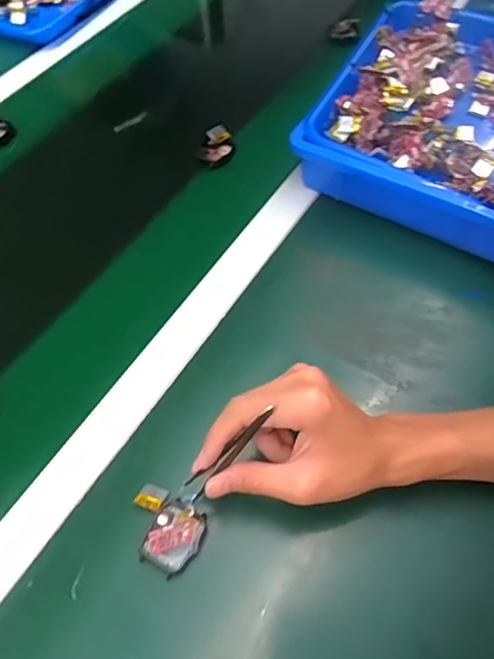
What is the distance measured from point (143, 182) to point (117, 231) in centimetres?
16.2

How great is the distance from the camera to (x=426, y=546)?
386mm

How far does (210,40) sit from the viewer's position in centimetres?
242.7

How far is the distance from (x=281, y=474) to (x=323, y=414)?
5.0 centimetres

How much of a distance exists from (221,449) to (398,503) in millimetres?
165

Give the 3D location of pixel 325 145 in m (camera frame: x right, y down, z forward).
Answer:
(0.076, -0.179, 0.499)

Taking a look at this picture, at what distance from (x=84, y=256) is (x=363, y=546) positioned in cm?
124.1

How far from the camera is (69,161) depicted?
50.84 inches

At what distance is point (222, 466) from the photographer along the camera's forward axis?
34.0 cm

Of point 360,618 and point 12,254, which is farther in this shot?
point 12,254

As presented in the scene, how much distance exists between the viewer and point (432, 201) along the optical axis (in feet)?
1.527

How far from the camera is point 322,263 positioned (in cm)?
50.7

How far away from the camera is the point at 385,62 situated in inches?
21.51

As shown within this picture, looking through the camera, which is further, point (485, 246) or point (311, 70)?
point (311, 70)

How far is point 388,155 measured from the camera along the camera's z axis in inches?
19.44

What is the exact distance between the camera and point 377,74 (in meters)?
0.533

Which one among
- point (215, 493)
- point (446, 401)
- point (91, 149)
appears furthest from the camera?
point (91, 149)

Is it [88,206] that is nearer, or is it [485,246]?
[485,246]

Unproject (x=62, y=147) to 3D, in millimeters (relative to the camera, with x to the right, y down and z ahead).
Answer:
(-456, -450, 1270)

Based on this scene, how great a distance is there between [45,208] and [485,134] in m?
1.114

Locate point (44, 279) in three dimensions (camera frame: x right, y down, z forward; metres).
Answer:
(-0.562, -0.140, 1.422)

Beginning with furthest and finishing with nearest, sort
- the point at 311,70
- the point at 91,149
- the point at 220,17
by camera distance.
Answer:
the point at 220,17, the point at 91,149, the point at 311,70
